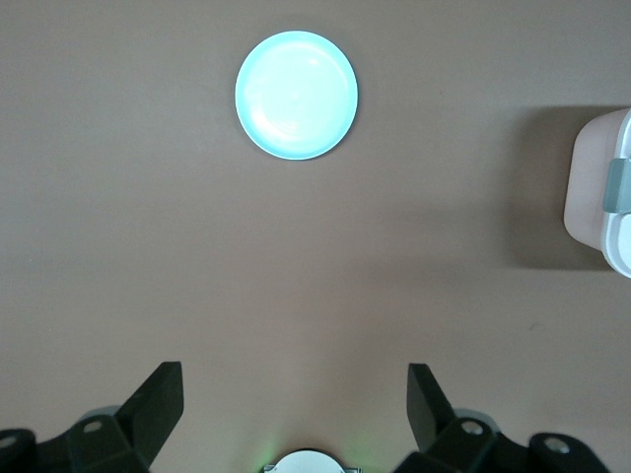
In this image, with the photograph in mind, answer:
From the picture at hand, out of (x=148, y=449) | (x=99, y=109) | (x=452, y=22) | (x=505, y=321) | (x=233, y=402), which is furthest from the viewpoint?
(x=233, y=402)

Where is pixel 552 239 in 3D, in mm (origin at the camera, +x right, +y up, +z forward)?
(384, 1, 622)

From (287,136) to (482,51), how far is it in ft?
1.05

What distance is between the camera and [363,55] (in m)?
0.57

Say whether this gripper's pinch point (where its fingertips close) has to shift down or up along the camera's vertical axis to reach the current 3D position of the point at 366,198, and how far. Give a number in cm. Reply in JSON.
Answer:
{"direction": "up", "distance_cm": 13.1}

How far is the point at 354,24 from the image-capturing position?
567 millimetres

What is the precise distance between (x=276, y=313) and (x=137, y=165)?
13.34 inches

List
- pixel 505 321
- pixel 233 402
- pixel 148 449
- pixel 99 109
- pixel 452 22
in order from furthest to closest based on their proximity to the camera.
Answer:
pixel 233 402 > pixel 505 321 > pixel 99 109 > pixel 452 22 > pixel 148 449

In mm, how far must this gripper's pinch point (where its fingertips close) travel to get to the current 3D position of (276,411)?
603

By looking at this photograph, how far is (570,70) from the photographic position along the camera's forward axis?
0.57 meters

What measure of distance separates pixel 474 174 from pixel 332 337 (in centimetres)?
36.0

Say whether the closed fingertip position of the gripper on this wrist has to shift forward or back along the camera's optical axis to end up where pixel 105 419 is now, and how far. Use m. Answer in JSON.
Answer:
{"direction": "back", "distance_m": 0.056}

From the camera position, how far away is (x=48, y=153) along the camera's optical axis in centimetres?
62.3

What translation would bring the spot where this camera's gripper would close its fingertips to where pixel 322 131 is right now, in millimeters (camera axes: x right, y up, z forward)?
(17, 232, 430)

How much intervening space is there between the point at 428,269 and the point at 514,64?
339 millimetres

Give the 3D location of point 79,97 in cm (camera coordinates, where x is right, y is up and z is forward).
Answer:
(-38.1, 22.9, 60.3)

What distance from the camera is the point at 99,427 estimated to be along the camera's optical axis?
0.341 ft

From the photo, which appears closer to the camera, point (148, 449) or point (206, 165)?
point (148, 449)

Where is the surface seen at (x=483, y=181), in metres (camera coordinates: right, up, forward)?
(0.263, 0.094, 0.607)

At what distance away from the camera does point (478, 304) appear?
65.0 cm

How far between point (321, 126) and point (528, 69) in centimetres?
32.3

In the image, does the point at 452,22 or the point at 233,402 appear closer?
the point at 452,22

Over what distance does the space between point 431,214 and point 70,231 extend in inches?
24.01

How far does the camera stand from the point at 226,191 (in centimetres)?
62.6

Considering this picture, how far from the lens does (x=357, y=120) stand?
0.59m

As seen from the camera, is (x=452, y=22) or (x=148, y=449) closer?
(x=148, y=449)

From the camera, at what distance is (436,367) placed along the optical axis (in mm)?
676
